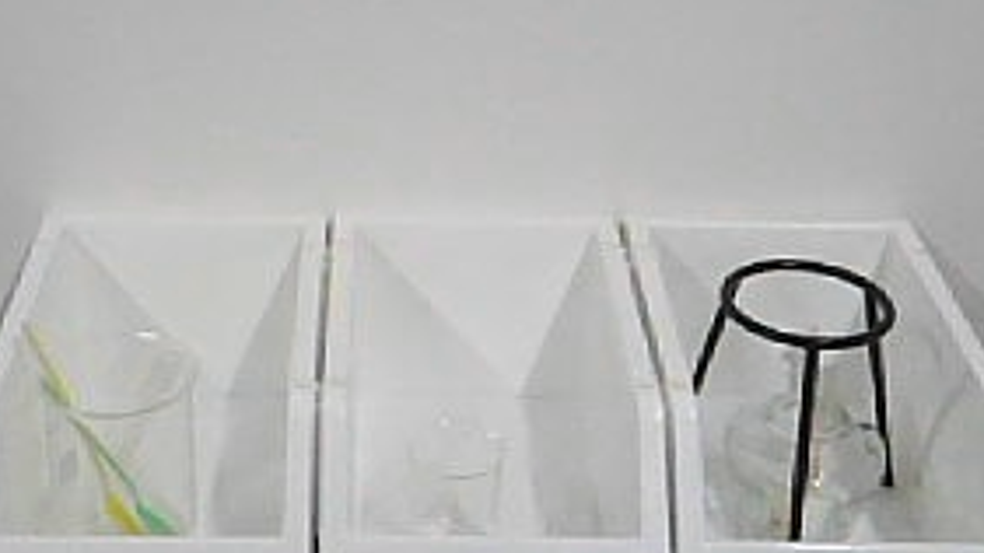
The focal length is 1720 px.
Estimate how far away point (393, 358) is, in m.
0.963
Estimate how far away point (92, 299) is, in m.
0.947
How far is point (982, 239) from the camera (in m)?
0.948
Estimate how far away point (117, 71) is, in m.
0.908
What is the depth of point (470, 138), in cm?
92.1
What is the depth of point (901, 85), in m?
0.909
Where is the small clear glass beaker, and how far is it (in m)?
(460, 421), 0.956 m
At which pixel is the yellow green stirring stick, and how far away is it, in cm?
(124, 505), 87.2 cm
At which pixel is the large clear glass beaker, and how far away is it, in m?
(113, 407), 0.957 m
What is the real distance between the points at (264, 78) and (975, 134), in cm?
38.0
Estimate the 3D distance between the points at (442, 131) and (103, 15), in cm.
18.9
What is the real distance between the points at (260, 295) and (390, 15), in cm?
17.3
